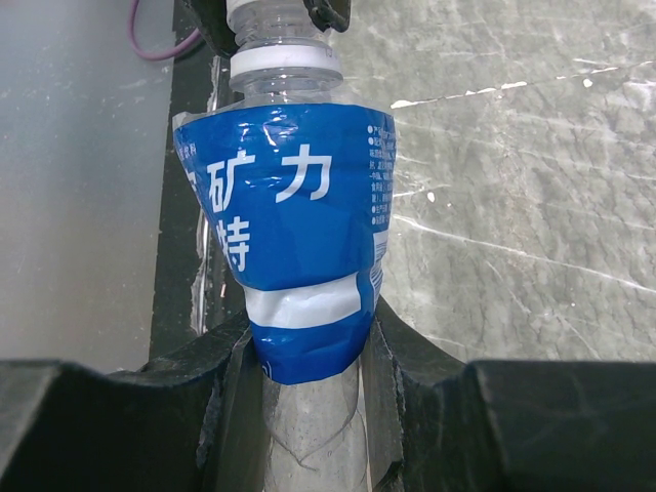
Question: the depth at the spot at pixel (x=214, y=219)?
a) 43 millimeters b) 94 millimeters c) 205 millimeters
Answer: b

Question: camera to the spot at pixel (x=516, y=190) distance pls
a) 429 millimeters b) 205 millimeters c) 296 millimeters d) 141 millimeters
Answer: c

Question: For this image, determine the depth of the spot at pixel (x=155, y=181).
a) 2574 millimeters b) 739 millimeters c) 1380 millimeters d) 396 millimeters
Answer: d

Question: Which object has the greater depth, the spot at pixel (x=569, y=388) or the spot at pixel (x=320, y=56)?
a) the spot at pixel (x=320, y=56) b) the spot at pixel (x=569, y=388)
Answer: a

Question: Which would the camera see as farther away: the spot at pixel (x=532, y=53) or the spot at pixel (x=258, y=235)?
a) the spot at pixel (x=532, y=53) b) the spot at pixel (x=258, y=235)
Answer: a

Question: If you measured straight from the spot at pixel (x=214, y=219) to the spot at pixel (x=516, y=190) with a ruler, what would you get?
a) 261 millimeters b) 408 millimeters c) 167 millimeters d) 636 millimeters
Answer: a

Question: How far apart, point to point, are the spot at pixel (x=258, y=235) and the spot at pixel (x=320, y=56)?
a) 166 millimeters b) 50 millimeters c) 91 millimeters
Answer: b

